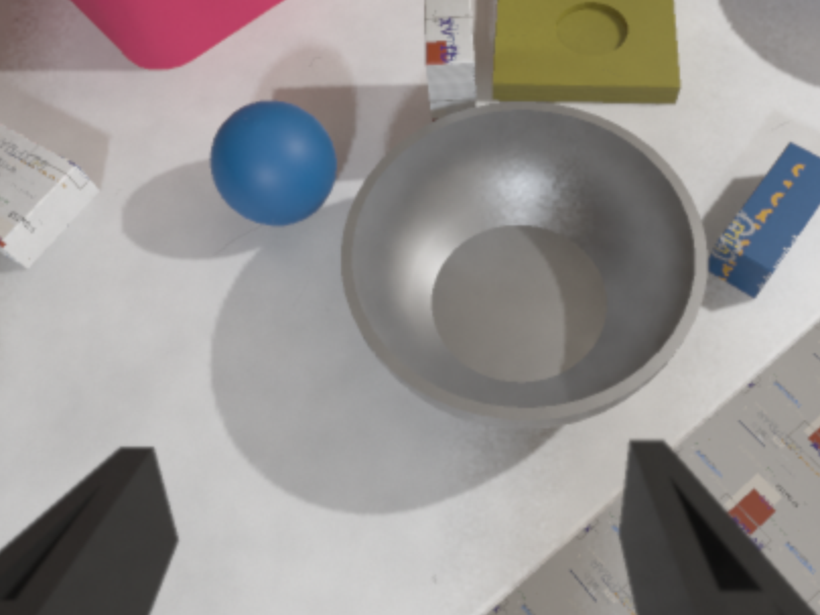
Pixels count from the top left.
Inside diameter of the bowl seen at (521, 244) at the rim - 13.2 centimeters
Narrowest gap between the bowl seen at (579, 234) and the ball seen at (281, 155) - 3.1 centimeters
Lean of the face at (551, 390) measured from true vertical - 50 deg
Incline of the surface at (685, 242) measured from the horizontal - 82 deg
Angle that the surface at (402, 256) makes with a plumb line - 42 deg
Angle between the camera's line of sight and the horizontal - 64 deg
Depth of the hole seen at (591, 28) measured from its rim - 0.5 centimeters
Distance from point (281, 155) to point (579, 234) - 13.6 centimeters
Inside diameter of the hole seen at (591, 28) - 3.8 centimeters
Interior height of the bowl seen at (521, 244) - 4.8 centimeters
